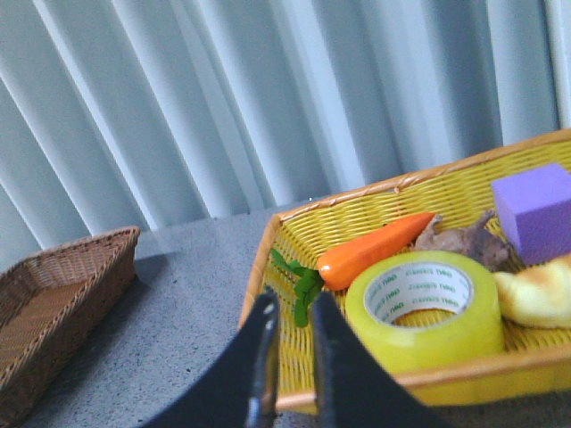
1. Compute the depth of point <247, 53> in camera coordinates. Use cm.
65.4 cm
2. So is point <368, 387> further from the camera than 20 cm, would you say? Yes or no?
no
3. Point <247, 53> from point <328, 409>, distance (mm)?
646 mm
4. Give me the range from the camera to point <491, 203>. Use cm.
46.4 cm
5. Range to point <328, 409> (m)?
0.065 m
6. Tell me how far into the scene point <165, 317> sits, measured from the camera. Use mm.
535 mm
